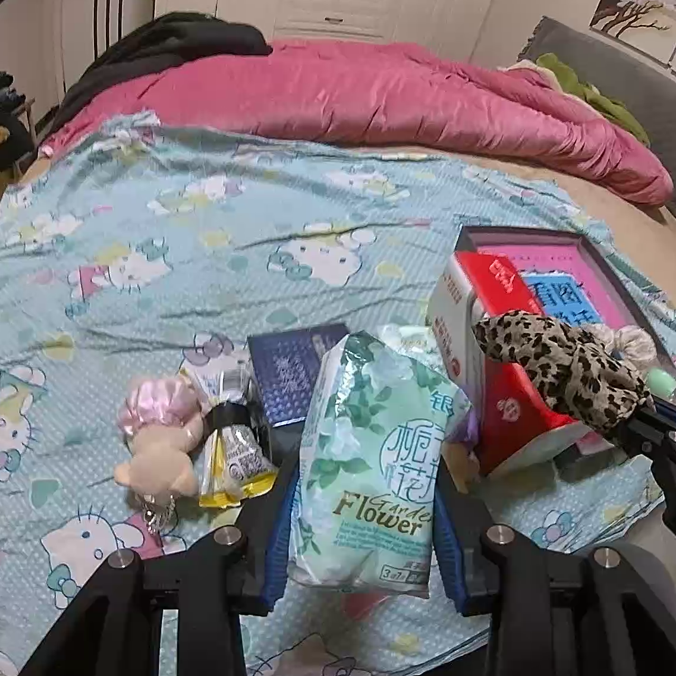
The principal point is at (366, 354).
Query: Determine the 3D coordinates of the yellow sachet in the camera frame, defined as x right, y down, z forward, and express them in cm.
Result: (-8.4, 5.9, 22.2)
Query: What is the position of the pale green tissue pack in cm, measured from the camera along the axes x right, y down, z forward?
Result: (0.1, 2.5, 9.9)
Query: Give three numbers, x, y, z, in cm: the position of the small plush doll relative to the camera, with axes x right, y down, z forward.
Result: (-13.4, 4.4, 21.1)
